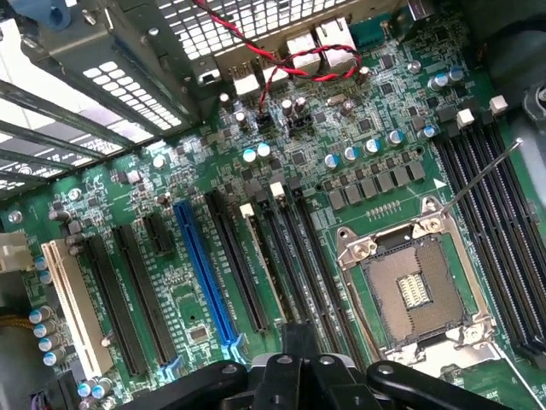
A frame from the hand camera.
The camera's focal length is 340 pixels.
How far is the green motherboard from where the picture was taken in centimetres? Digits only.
20.6
